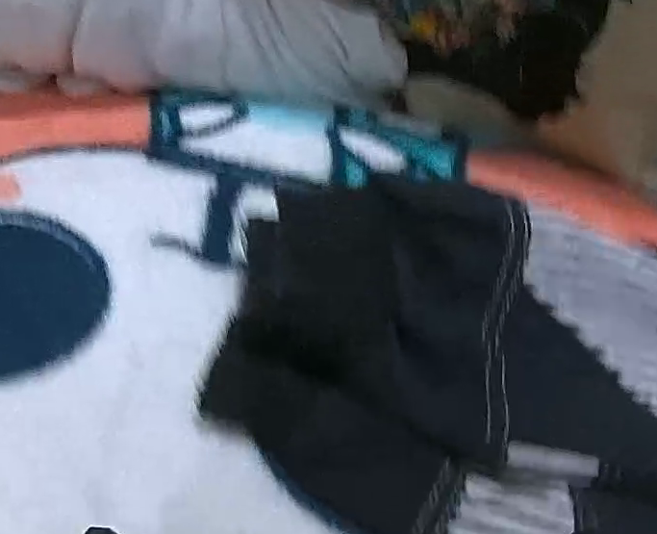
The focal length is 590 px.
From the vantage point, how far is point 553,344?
0.190 metres

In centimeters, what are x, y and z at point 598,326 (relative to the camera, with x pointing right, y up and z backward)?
(9.7, -1.9, -19.8)

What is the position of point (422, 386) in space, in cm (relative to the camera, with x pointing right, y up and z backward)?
(2.8, -3.5, -17.4)

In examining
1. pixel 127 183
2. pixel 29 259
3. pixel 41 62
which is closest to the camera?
pixel 29 259

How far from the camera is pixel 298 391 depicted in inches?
6.79

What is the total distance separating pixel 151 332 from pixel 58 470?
60 millimetres

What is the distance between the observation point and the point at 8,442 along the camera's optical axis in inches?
6.05

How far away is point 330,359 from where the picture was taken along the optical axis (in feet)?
0.574

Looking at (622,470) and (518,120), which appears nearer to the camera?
(622,470)

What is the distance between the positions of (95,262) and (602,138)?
26.4 centimetres

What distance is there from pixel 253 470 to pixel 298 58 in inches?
8.87

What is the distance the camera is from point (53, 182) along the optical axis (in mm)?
256

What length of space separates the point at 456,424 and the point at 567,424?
0.128ft

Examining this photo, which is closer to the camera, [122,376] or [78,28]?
[122,376]

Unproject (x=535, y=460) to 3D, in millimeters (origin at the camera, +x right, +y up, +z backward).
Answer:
(63, -57, -166)

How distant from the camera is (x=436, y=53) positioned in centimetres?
29.0

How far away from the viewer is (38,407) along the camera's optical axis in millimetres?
165

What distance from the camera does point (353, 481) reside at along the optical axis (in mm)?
159

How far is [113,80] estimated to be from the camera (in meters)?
0.311

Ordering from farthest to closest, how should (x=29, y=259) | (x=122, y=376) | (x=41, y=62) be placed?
(x=41, y=62) → (x=29, y=259) → (x=122, y=376)

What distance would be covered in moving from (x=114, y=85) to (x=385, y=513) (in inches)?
10.76

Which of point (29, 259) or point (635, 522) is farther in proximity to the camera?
point (29, 259)

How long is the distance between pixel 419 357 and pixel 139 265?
113mm
